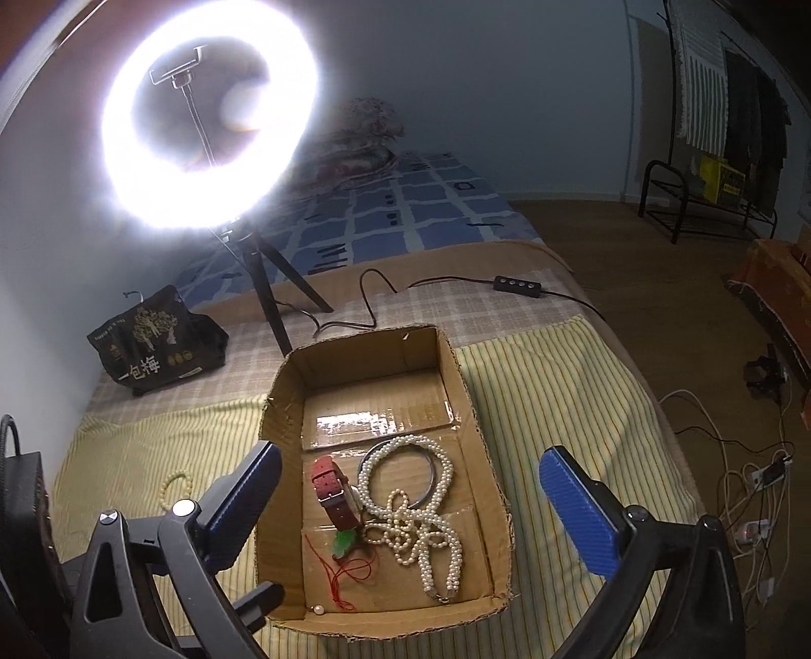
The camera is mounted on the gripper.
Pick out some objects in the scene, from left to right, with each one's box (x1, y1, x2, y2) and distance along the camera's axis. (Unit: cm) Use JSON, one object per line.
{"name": "black snack bag", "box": [87, 285, 229, 395], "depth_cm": 35.3}
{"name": "cardboard box", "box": [256, 325, 512, 639], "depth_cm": 33.0}
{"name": "red wristwatch", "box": [311, 455, 361, 531], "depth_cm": 20.6}
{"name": "green pendant", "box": [333, 528, 358, 560], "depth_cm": 21.8}
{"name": "pearl necklace", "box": [357, 435, 463, 603], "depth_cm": 21.7}
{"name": "black inline remote", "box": [493, 275, 543, 298], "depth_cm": 40.5}

